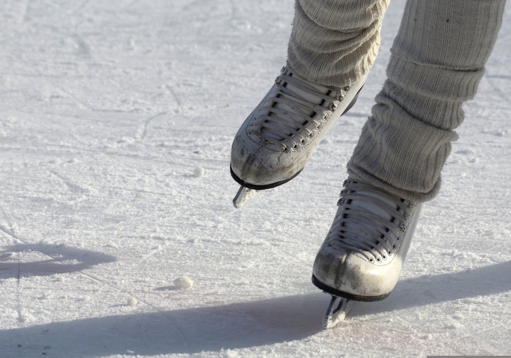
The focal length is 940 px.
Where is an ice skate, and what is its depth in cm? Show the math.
Pixel: (364, 245)
Opposite edges: (325, 327), (388, 192)
Apparent size = sqrt((388 - 325)^2 + (327 - 192)^2) = 149 px
True size ≈ 16.9 cm
Distance from the camera = focal length * true size / apparent size = 940 * 16.9 / 149 = 106.6 cm
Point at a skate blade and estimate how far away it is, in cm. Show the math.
Pixel: (337, 311)
Opposite edges: (322, 328), (347, 298)
Apparent size = sqrt((347 - 322)^2 + (328 - 298)^2) = 39 px
True size ≈ 4.4 cm
Distance from the camera = focal length * true size / apparent size = 940 * 4.4 / 39 = 106.1 cm
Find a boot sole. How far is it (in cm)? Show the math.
Pixel: (345, 294)
Opposite edges: (312, 283), (385, 298)
Apparent size = sqrt((385 - 312)^2 + (298 - 283)^2) = 75 px
True size ≈ 8.2 cm
Distance from the camera = focal length * true size / apparent size = 940 * 8.2 / 75 = 102.8 cm
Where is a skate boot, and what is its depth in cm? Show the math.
Pixel: (286, 130)
Opposite edges: (235, 180), (364, 76)
Apparent size = sqrt((364 - 235)^2 + (180 - 76)^2) = 166 px
True size ≈ 20.7 cm
Distance from the camera = focal length * true size / apparent size = 940 * 20.7 / 166 = 117.2 cm
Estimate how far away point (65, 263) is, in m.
1.198
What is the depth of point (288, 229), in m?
1.296
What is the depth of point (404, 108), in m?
1.073
